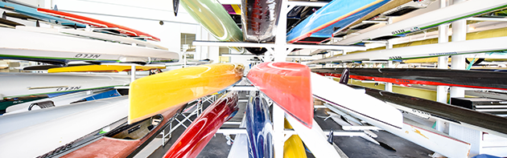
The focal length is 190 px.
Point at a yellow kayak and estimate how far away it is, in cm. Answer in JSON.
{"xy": [101, 68], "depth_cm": 327.1}
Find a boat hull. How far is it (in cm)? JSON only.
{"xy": [96, 22], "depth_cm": 318.2}
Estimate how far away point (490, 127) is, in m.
1.55
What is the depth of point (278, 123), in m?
1.94
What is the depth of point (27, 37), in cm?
152.9
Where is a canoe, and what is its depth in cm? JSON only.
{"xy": [92, 36], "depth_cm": 278.7}
